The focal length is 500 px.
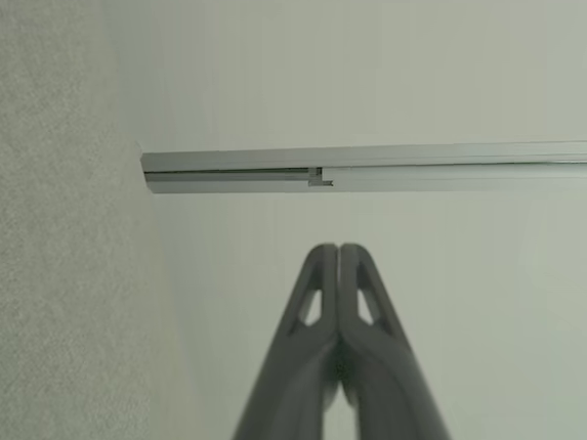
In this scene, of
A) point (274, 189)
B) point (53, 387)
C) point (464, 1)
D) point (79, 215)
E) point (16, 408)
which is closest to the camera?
point (16, 408)

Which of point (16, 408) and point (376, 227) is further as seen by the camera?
point (376, 227)

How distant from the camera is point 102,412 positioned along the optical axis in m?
0.316

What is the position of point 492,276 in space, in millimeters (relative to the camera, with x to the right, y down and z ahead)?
(310, 87, 752)

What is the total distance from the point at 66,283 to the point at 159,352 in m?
0.147

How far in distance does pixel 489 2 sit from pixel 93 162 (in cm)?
49.1

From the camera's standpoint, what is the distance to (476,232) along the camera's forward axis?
72.3 cm

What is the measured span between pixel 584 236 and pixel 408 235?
26.3 cm

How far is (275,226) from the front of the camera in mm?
757

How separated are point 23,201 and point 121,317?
0.123 metres

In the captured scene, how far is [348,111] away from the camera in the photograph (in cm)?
65.7

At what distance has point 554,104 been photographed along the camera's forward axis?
621 millimetres

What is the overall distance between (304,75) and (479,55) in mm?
221

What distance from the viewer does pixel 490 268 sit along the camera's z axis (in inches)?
29.38

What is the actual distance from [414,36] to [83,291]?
1.595 ft

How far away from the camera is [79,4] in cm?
32.8

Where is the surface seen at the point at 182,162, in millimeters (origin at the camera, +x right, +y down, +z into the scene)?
(-151, -82, 725)

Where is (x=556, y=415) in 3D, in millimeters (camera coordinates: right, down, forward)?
(477, 356, 857)

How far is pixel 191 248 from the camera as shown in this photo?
0.790 metres

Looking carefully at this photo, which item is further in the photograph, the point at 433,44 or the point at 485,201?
the point at 485,201

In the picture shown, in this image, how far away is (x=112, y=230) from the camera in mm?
347

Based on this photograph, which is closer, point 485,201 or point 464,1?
point 464,1

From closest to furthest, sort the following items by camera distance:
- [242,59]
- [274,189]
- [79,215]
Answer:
[79,215]
[242,59]
[274,189]
